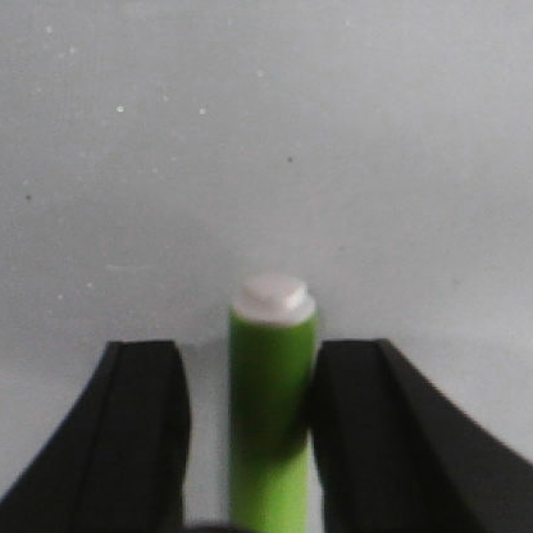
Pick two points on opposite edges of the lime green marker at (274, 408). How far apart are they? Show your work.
True size ≈ 1.4 cm
Opposite edges: (230, 407), (304, 410)
Apparent size = sqrt((304 - 230)^2 + (410 - 407)^2) = 74 px
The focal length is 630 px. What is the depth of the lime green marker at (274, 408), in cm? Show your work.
Depth = focal length * true size / apparent size = 630 * 1.4 / 74 = 11.9 cm
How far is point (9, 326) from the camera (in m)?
0.12
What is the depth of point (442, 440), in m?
0.08
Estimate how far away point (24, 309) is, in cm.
12.4
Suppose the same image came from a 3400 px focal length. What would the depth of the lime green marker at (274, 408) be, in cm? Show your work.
Depth = focal length * true size / apparent size = 3400 * 1.4 / 74 = 64.3 cm
